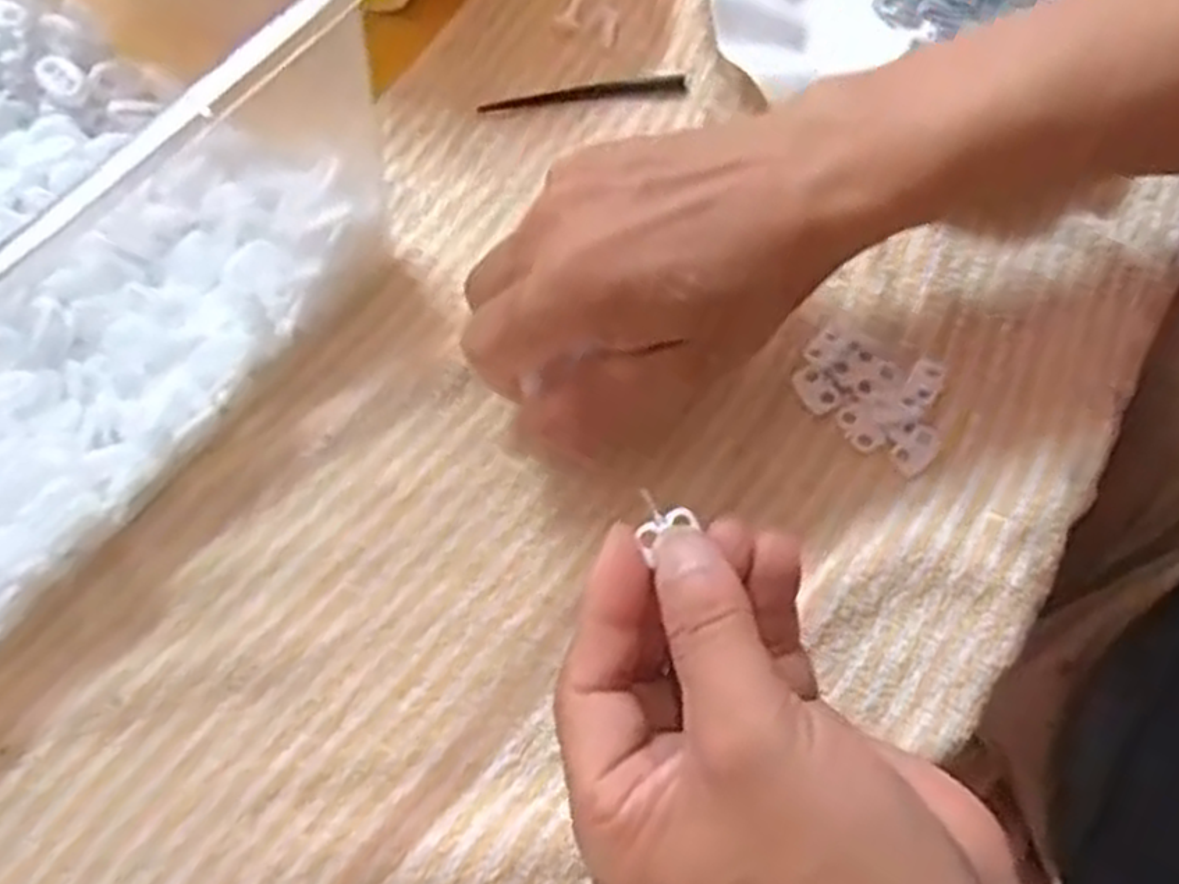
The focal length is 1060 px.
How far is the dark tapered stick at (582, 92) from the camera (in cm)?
44.0
